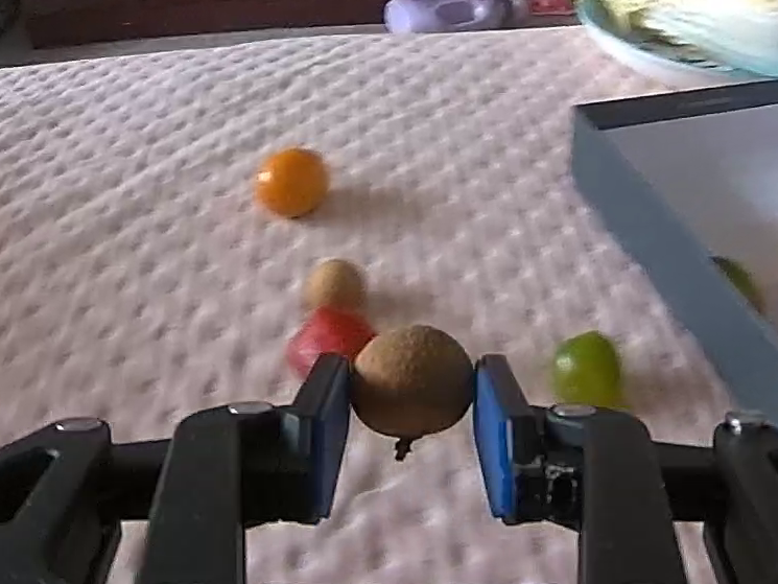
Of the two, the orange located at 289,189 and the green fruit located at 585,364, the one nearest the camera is the green fruit.
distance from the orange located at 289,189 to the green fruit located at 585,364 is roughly 169 millimetres
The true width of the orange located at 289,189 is 35 millimetres.
